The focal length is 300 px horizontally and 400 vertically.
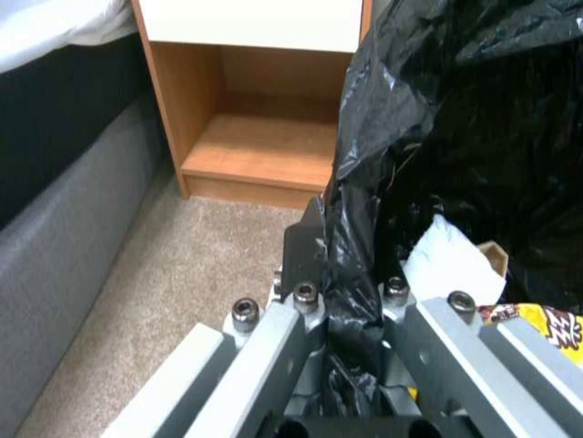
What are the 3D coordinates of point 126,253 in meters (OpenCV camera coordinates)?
(-0.328, 0.045, 0.583)

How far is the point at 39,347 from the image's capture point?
0.411 m

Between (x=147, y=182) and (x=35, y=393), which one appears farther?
(x=147, y=182)

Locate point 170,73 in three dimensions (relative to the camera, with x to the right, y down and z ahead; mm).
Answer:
(-233, -216, 565)

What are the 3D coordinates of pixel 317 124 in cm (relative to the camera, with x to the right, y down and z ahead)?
(6.5, -18.3, 73.3)

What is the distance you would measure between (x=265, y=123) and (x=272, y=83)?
4.94 inches

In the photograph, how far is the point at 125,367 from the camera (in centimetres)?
45.0

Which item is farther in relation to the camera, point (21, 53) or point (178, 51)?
point (178, 51)

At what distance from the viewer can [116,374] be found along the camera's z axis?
1.452 ft

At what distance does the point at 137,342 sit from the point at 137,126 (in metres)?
0.324

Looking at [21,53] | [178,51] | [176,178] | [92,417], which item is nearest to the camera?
[21,53]

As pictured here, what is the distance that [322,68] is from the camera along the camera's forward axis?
0.769 metres

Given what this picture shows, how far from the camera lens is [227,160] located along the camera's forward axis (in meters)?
0.654

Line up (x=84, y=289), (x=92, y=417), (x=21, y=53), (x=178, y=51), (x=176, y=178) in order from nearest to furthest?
(x=21, y=53)
(x=92, y=417)
(x=84, y=289)
(x=178, y=51)
(x=176, y=178)

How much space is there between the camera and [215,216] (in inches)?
25.32

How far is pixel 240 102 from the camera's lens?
80.4cm

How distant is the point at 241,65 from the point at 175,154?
300 millimetres

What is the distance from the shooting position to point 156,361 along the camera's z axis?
1.492ft

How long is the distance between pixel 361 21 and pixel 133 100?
430 millimetres

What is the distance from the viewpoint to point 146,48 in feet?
1.674

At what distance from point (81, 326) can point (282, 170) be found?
16.53 inches

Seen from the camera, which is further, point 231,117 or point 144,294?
point 231,117

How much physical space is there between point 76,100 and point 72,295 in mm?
226
